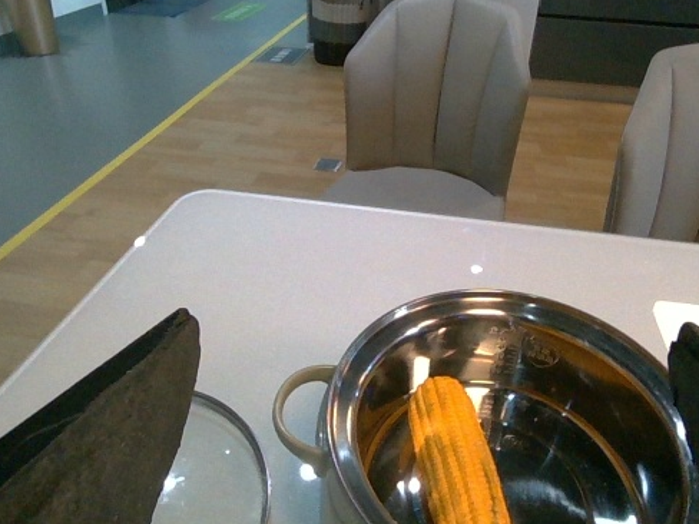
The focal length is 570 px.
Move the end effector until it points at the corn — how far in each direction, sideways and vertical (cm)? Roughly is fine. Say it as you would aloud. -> right four centimetres / down twenty-four centimetres
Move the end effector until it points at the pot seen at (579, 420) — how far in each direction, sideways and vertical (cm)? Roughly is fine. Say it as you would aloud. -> right fourteen centimetres / down twenty-eight centimetres
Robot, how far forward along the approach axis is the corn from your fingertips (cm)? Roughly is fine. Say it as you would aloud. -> fourteen centimetres
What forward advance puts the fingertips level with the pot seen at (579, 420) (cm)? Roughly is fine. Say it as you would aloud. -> twenty-one centimetres
